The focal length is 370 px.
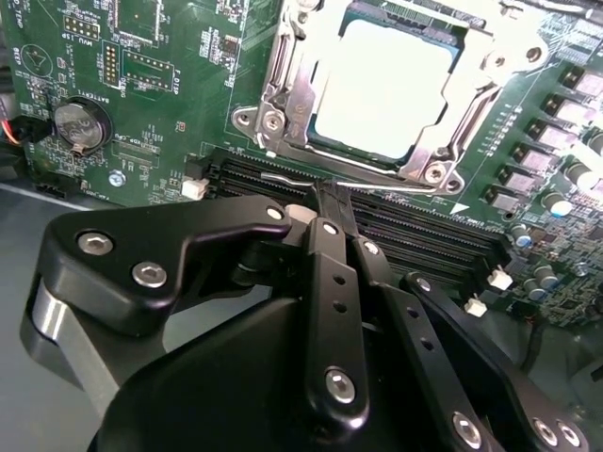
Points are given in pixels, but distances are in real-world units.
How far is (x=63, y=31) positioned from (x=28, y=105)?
40 millimetres

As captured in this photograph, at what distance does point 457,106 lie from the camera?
138 mm

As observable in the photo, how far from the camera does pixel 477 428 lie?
66mm

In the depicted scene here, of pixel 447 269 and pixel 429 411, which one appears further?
pixel 447 269

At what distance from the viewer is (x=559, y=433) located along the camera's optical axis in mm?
77

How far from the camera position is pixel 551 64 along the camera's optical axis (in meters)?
0.132

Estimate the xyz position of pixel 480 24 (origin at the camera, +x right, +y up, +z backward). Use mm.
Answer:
(61, 67, -124)

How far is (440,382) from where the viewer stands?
0.241 feet

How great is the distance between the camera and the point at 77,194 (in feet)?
0.599

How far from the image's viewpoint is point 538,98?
0.455 ft

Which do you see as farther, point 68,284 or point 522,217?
point 522,217

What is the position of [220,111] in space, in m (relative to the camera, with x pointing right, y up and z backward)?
(-0.032, 0.046, -0.152)

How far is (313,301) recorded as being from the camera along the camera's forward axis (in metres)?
0.083

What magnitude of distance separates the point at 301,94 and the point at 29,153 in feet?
0.432

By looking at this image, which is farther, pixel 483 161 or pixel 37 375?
pixel 483 161

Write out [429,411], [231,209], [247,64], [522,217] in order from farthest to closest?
[522,217] > [247,64] > [231,209] > [429,411]

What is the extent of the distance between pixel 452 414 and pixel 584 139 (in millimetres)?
135

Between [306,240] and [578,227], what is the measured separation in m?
0.139

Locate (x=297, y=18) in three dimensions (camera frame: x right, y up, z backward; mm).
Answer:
(-1, 69, -125)

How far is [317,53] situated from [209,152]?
6.4cm

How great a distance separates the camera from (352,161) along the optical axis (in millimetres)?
153

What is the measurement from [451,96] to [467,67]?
0.42 inches

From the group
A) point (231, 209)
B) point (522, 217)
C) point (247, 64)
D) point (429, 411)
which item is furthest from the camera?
point (522, 217)
